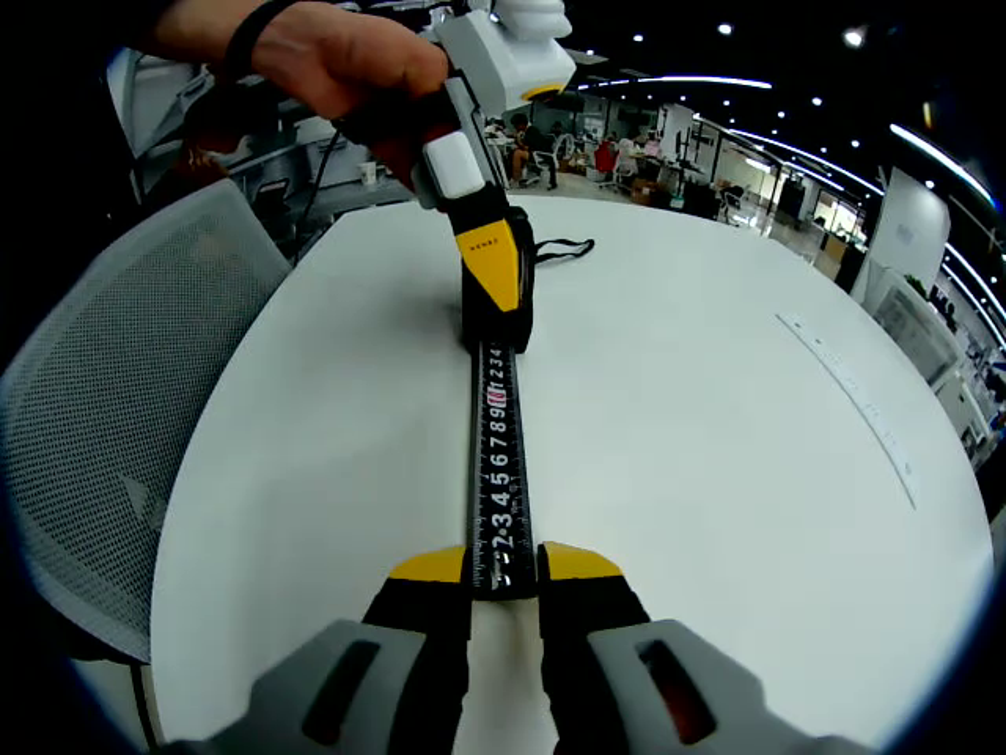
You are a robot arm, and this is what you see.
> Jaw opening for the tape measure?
Roughly 2.2 centimeters
